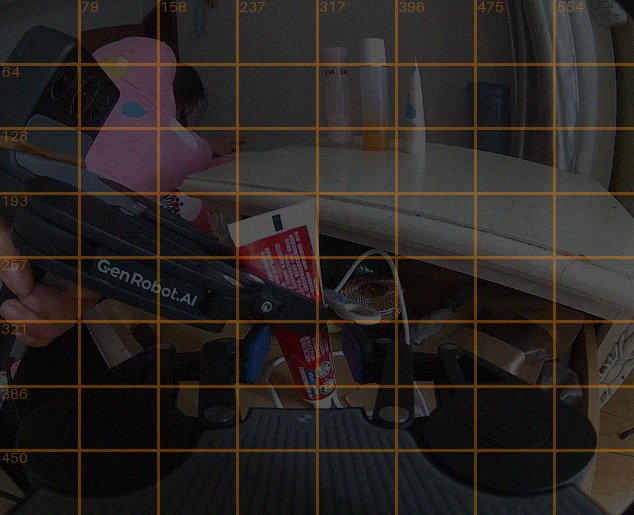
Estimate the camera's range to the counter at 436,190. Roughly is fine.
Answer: The counter at 436,190 sits about 240 millimeters away.
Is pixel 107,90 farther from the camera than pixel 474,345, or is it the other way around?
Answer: The farther one is pixel 474,345.
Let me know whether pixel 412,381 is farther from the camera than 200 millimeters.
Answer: no
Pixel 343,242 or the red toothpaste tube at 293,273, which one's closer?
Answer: It looks like the red toothpaste tube at 293,273 is nearer.
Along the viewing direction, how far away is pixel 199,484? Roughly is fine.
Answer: It's 36 millimeters away.
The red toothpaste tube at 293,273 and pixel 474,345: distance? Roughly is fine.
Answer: My estimate is 163 millimeters.
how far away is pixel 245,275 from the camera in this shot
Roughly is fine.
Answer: Looks like 116 millimeters.
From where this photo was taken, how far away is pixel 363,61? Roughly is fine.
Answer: 352 millimeters from the camera.
